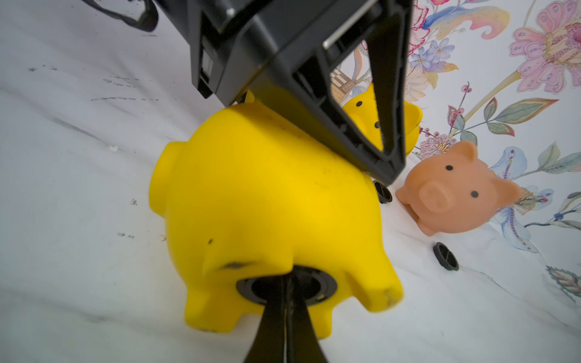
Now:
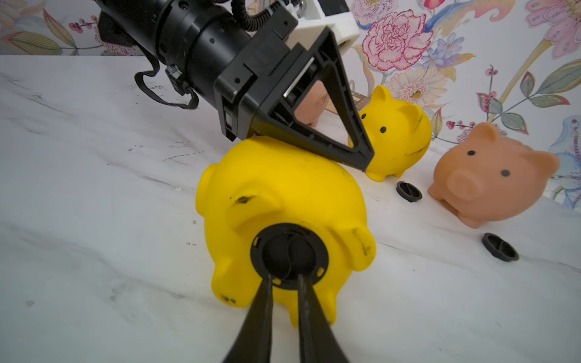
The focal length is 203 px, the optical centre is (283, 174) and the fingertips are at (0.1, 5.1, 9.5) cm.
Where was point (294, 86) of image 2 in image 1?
[343, 33]
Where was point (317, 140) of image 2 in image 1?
[348, 135]
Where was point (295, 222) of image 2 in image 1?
[305, 265]
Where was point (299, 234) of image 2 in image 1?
[305, 272]
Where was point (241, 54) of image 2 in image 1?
out of view
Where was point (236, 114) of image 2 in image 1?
[224, 57]
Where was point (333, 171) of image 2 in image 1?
[359, 185]
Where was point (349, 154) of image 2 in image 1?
[379, 162]
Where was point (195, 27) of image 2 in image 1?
out of view
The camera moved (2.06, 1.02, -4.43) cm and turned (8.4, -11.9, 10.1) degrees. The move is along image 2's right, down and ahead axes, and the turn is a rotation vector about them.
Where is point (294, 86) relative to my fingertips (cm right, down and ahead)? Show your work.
In image 1: (343, 33)
Lens distortion: small
Without the rotation = (343, 33) rotated by (-8.4, 11.9, -10.1) degrees = (361, 54)
Disparity in x = 361 - 294 = 67 px
Pixels from centre = 361 - 283 = 78 px
Depth = (focal length × move right - pixels from centre × move ahead) / disparity = (203 × 2.06 - 78 × (-4.43)) / 67 = (418.18 - (-345.54)) / 67 = 763.72 / 67 = 11.4 cm
Right of the camera ≈ 0.6 cm
Down from the camera ≈ -4.6 cm
Offset = (right, down, depth) - fingertips = (0.6, -4.6, 11.4) - (0.1, 5.1, 9.5) = (0.5, -9.7, 1.9) cm
If I closed now, would that point be between the fingertips? no
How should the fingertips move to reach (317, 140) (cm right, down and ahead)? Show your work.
In image 1: (348, 135)
Lens distortion: small
Without the rotation = (348, 135) rotated by (-8.4, 11.9, -10.1) degrees = (390, 148)
Disparity in x = 390 - 317 = 73 px
Pixels from centre = 390 - 283 = 107 px
Depth = (focal length × move right - pixels from centre × move ahead) / disparity = (203 × 2.06 - 107 × (-4.43)) / 73 = (418.18 - (-474.01)) / 73 = 892.19 / 73 = 12.2 cm
Right of the camera ≈ 2.1 cm
Down from the camera ≈ -1.9 cm
Offset = (right, down, depth) - fingertips = (2.1, -1.9, 12.2) - (0.1, 5.1, 9.5) = (2.0, -7.0, 2.7) cm
If I closed now, would that point be between the fingertips? no
